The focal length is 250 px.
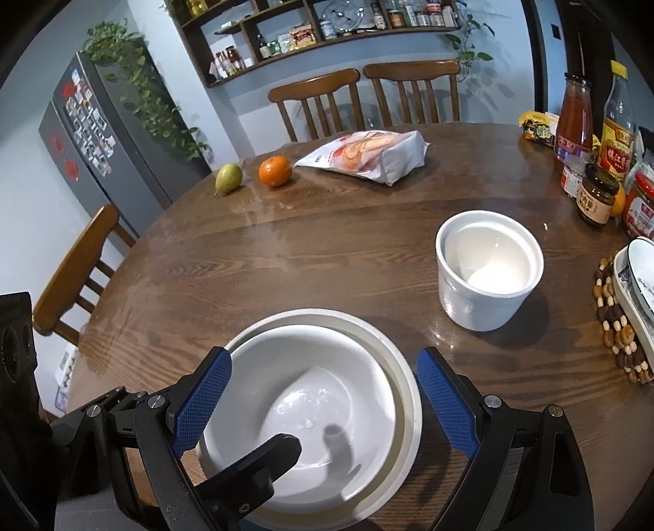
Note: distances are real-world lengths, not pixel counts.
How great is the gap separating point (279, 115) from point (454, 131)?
3.653 feet

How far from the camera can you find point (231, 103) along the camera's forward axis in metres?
1.14

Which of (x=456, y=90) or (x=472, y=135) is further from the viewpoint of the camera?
(x=456, y=90)

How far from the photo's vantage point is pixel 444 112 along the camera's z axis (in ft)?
3.25

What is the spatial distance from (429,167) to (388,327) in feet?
0.91

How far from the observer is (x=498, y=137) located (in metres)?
0.36

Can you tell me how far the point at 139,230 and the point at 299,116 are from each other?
116.8 centimetres

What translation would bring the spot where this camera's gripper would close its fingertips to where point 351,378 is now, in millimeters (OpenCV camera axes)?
(16, 29, 29)

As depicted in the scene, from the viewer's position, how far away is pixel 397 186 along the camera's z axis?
0.33 m

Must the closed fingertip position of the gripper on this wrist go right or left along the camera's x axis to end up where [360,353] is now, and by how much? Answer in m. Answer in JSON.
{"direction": "right", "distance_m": 0.019}

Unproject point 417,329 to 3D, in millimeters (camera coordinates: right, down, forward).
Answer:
(76, 41, 192)

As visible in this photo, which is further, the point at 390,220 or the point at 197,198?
the point at 197,198

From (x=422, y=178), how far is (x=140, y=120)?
136.2 centimetres

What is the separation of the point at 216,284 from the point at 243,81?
1.35m

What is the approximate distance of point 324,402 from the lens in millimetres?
164

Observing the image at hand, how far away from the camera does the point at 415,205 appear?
291 millimetres

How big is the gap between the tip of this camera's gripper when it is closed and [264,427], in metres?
0.09

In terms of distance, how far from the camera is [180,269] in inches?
14.07

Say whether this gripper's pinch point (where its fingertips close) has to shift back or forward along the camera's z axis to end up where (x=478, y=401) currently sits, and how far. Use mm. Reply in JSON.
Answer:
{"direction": "back", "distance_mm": 63}

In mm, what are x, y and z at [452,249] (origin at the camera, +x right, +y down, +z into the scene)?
(100, -23, 180)

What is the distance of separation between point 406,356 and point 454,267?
3.38 inches

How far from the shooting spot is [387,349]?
13.2cm

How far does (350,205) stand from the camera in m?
0.33

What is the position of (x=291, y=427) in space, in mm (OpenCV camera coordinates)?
(-24, 106, 157)

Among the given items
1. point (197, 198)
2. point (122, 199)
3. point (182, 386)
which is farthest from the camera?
point (122, 199)

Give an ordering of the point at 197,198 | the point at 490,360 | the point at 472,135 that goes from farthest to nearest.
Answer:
the point at 197,198, the point at 472,135, the point at 490,360
